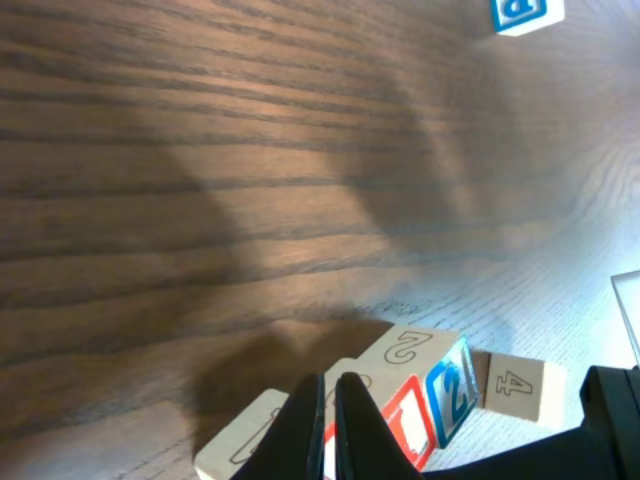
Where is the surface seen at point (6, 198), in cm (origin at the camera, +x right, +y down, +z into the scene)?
(-6.3, -0.8, 8.7)

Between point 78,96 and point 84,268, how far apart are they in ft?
0.126

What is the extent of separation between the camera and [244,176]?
127mm

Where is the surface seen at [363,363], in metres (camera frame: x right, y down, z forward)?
(0.015, 0.043, 0.149)

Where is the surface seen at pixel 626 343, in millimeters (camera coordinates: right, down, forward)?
(339, 115, 469)

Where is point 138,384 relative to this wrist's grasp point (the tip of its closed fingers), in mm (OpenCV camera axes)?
(-44, 1, 9)

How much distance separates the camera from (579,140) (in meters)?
0.364

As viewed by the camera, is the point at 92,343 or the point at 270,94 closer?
the point at 92,343

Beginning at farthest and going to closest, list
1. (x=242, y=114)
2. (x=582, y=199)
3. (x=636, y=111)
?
(x=636, y=111) → (x=582, y=199) → (x=242, y=114)

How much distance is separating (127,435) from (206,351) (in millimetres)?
26

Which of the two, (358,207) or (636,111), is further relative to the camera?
(636,111)

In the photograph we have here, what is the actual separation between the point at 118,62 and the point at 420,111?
0.428 ft

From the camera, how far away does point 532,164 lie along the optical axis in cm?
28.6

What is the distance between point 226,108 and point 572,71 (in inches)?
13.78

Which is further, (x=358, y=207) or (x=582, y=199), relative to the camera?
(x=582, y=199)

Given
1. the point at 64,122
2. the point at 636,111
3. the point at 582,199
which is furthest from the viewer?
the point at 636,111

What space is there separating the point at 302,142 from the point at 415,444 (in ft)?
0.333

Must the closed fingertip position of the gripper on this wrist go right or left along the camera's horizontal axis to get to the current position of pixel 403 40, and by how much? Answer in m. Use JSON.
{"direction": "right", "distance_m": 0.035}

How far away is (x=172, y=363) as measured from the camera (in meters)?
0.110

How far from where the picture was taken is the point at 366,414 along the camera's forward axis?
7.2 centimetres

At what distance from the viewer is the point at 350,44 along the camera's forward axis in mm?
161

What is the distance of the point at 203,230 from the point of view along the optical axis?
4.62 inches

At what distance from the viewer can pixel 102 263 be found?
99 millimetres

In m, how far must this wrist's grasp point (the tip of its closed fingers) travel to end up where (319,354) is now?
0.051

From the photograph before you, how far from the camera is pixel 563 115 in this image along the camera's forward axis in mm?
334

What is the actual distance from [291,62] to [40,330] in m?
0.104

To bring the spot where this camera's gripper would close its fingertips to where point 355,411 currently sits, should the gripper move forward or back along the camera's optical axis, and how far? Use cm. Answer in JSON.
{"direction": "back", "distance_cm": 2.2}
